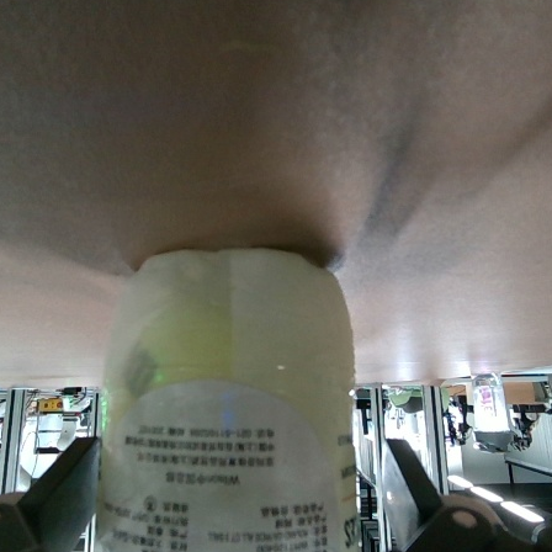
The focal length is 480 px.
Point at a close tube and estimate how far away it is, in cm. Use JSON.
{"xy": [231, 417], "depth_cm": 10.8}
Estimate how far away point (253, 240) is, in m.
0.122
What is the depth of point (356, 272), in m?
0.155
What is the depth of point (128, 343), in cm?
12.1
